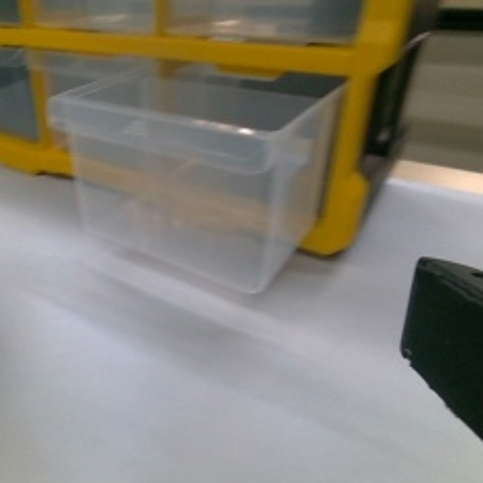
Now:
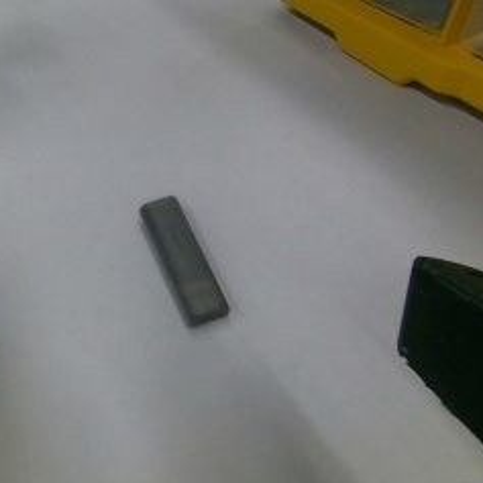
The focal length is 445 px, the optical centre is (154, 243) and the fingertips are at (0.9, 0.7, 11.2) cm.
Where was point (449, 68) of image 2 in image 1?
[50, 158]
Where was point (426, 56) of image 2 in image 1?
[38, 155]
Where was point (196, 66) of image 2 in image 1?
out of view
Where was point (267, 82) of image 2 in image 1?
out of view
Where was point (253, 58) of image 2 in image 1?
out of view
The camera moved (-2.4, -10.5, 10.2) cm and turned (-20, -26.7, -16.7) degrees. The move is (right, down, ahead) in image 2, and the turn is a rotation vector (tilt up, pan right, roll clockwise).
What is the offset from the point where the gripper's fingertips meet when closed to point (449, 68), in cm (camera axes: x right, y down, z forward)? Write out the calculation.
In image 1: (50, 158)
Lens distortion: small
Corrected for the turn = (50, 158) rotated by (20, 26.7, 16.7) degrees = (321, -25)
Disparity in x = 321 - 449 = -128 px
Pixels from centre = 321 - 154 = 167 px
Depth = (focal length × move right - pixels from centre × move ahead) / disparity = (445 × (-2.4) - 167 × 10.2) / (-128) = (-1068 - 1703.4) / (-128) = -2771.4 / (-128) = 21.7 cm
Right of the camera ≈ 14.6 cm
Down from the camera ≈ -8.6 cm
Offset = (right, down, depth) - fingertips = (14.6, -8.6, 21.7) - (0.9, 0.7, 11.2) = (13.7, -9.3, 10.5) cm
Between the fingers? no
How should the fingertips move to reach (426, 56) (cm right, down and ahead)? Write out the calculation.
In image 1: (38, 155)
Lens distortion: small
Corrected for the turn = (38, 155) rotated by (20, 26.7, 16.7) degrees = (308, -31)
Disparity in x = 308 - 426 = -118 px
Pixels from centre = 308 - 154 = 154 px
Depth = (focal length × move right - pixels from centre × move ahead) / disparity = (445 × (-2.4) - 154 × 10.2) / (-118) = (-1068 - 1570.8) / (-118) = -2638.8 / (-118) = 22.4 cm
Right of the camera ≈ 13.9 cm
Down from the camera ≈ -9.6 cm
Offset = (right, down, depth) - fingertips = (13.9, -9.6, 22.4) - (0.9, 0.7, 11.2) = (13.0, -10.3, 11.2) cm
Between the fingers? no
